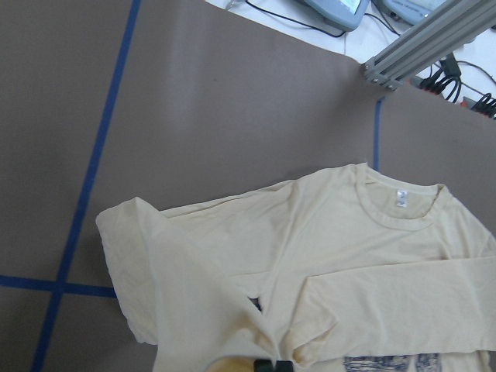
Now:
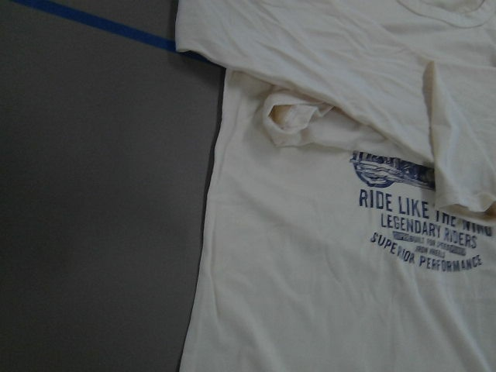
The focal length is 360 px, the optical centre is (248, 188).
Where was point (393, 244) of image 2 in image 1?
out of view
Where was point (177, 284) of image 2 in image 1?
out of view
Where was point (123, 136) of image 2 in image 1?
out of view
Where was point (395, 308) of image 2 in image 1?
out of view
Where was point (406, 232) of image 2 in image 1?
out of view
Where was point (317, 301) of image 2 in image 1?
out of view
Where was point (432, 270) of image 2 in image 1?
out of view
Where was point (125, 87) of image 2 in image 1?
[87, 340]
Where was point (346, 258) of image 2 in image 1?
out of view
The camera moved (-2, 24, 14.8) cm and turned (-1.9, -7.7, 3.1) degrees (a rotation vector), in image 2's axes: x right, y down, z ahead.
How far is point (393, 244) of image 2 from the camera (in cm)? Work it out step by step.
Match in image 1: out of view, so can't triangulate
Depth by eye ≈ 32.1 cm
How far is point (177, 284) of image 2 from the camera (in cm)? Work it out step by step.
Match in image 1: out of view, so can't triangulate
Depth by eye ≈ 25.9 cm
